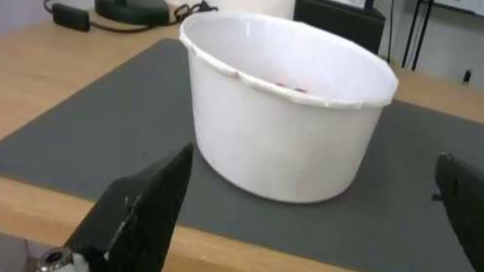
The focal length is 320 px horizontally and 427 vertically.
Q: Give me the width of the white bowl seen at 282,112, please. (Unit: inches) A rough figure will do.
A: Best guess: 7 in.
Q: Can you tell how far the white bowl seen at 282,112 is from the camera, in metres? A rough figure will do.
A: It's 0.25 m away.
